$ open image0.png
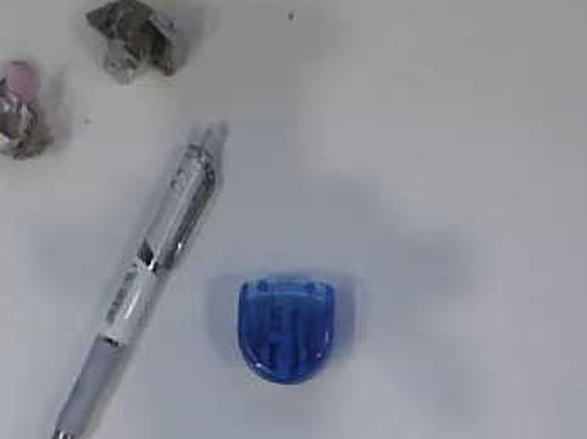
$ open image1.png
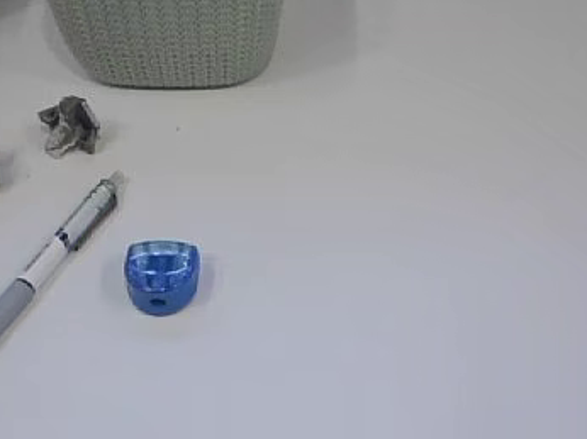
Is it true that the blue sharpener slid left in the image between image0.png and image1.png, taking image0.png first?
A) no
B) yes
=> B) yes
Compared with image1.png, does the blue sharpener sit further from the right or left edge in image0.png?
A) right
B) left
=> B) left
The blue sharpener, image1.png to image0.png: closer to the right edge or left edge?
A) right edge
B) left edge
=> A) right edge
